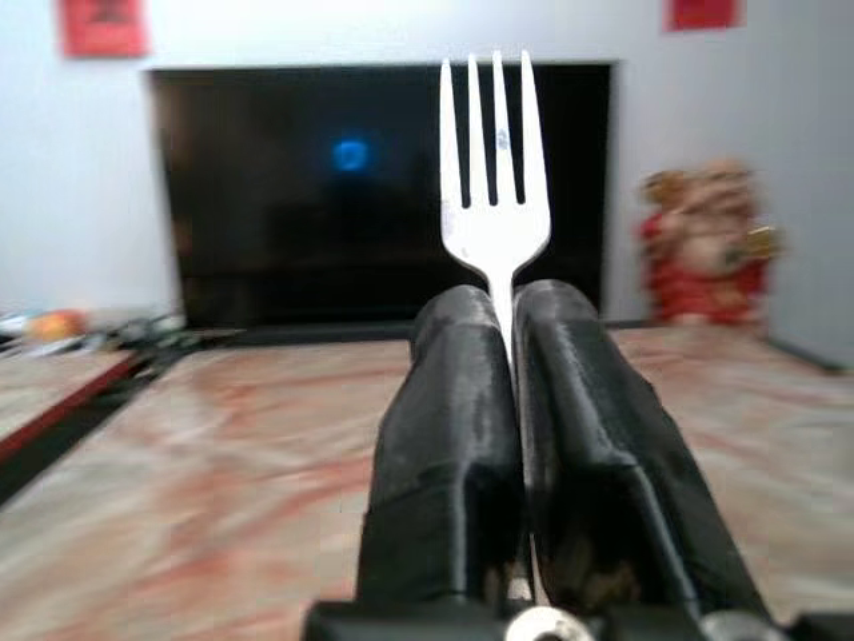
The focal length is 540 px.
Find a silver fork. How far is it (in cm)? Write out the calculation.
Position in the image: (499, 237)
Opposite edges: (442, 209), (548, 206)
Apparent size = sqrt((548 - 442)^2 + (209 - 206)^2) = 106 px
True size ≈ 2.3 cm
Distance from the camera = focal length * true size / apparent size = 540 * 2.3 / 106 = 11.7 cm
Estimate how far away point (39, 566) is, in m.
0.417
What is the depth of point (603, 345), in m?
0.073
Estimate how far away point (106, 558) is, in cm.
42.7
